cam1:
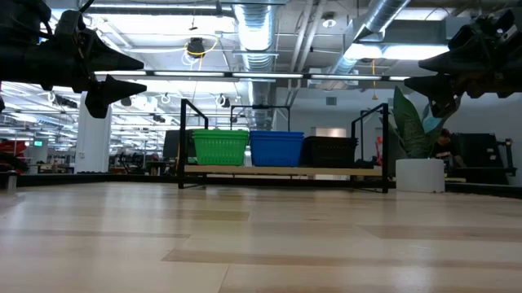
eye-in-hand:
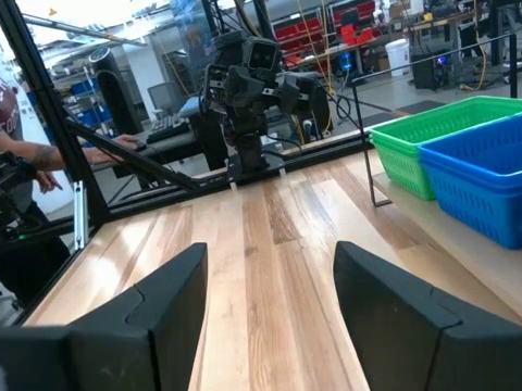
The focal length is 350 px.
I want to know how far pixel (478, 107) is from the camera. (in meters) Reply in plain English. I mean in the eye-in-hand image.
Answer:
The depth of pixel (478, 107) is 0.469m.
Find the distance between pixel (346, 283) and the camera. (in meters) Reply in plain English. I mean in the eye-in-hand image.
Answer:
From where the picture was taken, pixel (346, 283) is about 0.096m away.
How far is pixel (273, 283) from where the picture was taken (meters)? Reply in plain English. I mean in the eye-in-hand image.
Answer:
In camera coordinates, pixel (273, 283) has a depth of 0.400m.
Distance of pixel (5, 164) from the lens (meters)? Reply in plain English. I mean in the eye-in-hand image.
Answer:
The range from the camera to pixel (5, 164) is 0.844m.
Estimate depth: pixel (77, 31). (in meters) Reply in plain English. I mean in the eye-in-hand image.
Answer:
Pixel (77, 31) is at a depth of 3.153m.
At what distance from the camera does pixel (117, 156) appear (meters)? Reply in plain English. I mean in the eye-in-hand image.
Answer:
Judging by eye, pixel (117, 156) is 0.750m from the camera.
